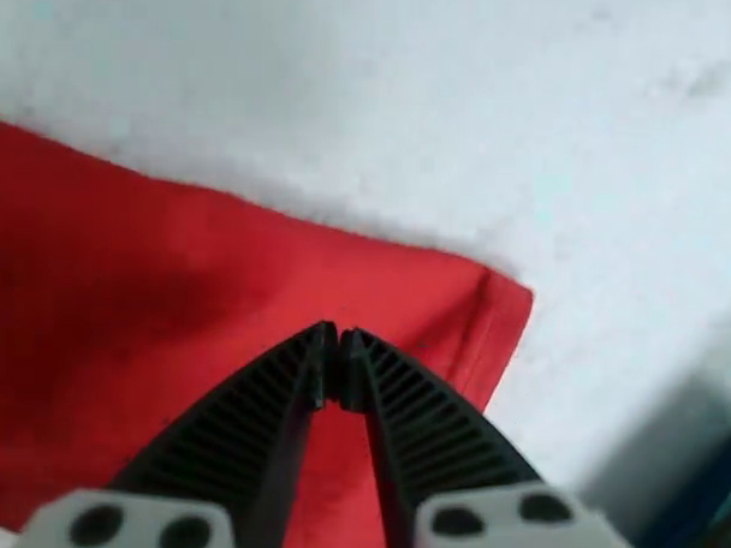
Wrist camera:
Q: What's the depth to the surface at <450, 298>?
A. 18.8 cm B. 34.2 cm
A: A
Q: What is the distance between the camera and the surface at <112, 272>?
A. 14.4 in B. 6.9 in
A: B
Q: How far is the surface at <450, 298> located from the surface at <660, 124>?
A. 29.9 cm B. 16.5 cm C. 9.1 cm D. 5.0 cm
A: C
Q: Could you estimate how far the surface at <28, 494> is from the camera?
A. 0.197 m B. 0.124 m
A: A
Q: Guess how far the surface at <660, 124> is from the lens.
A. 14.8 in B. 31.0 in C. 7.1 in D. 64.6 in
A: C
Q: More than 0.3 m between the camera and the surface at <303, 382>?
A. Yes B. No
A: B
